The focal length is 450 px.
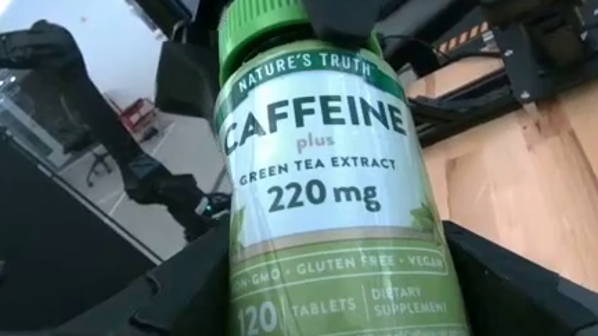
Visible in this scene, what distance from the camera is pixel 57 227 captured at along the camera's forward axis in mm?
2163

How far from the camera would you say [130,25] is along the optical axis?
16.450 feet

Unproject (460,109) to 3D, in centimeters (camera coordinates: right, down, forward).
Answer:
(19.8, -7.1, 54.8)

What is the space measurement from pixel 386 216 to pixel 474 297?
0.025 m

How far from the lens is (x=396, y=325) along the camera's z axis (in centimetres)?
7.0

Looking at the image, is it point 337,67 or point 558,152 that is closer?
point 337,67

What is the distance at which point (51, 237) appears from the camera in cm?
212.3

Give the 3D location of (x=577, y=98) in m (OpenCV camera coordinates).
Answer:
(0.301, -0.075, 0.477)

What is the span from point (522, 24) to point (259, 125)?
484mm

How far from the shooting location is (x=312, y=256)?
74 mm

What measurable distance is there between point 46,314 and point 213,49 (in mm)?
2161

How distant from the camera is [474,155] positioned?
0.517 m

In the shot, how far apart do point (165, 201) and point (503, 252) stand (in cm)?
72.2

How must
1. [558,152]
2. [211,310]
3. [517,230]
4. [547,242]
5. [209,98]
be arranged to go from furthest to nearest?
[558,152] > [517,230] > [547,242] > [209,98] > [211,310]

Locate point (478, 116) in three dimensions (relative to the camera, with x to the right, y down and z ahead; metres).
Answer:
(0.219, -0.062, 0.544)

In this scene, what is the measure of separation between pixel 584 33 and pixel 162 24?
47.8 centimetres

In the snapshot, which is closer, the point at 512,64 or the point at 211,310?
the point at 211,310

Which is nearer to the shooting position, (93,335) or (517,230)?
(93,335)

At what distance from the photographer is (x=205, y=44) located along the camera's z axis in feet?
0.602

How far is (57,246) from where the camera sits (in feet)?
6.950

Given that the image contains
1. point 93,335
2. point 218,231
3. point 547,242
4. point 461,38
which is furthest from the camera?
point 461,38

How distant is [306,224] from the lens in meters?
0.077
